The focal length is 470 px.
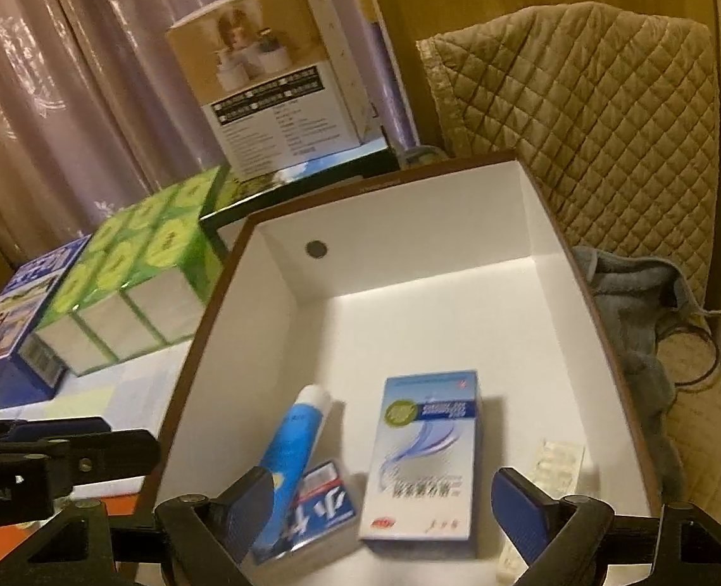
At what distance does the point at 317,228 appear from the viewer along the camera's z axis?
1.419ft

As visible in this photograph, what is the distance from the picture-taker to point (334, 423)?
36.3 cm

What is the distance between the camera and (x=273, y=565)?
11.09 inches

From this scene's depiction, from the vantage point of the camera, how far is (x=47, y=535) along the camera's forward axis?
6.4cm

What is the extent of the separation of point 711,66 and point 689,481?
0.58 meters

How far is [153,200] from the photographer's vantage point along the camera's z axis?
0.67 metres

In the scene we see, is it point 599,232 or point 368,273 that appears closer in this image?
point 368,273

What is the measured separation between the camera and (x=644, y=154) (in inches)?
21.92

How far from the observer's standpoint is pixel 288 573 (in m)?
0.28

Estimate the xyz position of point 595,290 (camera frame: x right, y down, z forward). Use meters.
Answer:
(0.339, -0.013, 0.632)

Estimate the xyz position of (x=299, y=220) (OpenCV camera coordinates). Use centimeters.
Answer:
(-5.6, -6.7, 42.8)

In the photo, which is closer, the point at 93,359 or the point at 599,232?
the point at 93,359

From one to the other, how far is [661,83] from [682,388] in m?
0.45

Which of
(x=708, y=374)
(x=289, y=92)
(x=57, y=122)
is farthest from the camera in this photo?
(x=57, y=122)

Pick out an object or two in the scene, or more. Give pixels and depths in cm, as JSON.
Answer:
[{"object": "white box", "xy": [233, 330], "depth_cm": 35.4}, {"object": "medicine carton", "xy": [426, 450], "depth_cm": 27.3}, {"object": "white blister strip", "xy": [559, 460], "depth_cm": 23.2}]

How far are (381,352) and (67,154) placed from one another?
162.1 cm

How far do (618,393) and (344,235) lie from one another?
0.30m

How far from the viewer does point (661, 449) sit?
1.708ft
